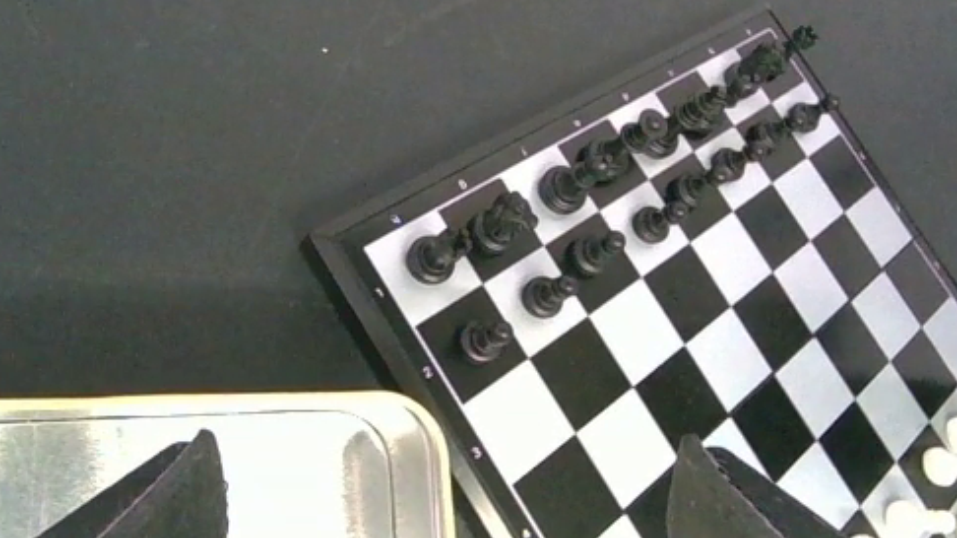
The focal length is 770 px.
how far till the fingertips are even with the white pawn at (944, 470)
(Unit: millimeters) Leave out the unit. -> 184
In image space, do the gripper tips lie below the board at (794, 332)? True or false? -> True.
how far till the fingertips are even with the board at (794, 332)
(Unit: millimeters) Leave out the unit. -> 208
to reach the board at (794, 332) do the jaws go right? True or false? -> True.
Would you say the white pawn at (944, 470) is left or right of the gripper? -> right
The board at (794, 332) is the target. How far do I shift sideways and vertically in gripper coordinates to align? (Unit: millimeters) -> right by 147 and down by 115
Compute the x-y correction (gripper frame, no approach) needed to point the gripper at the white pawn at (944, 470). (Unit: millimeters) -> right by 214 and down by 170
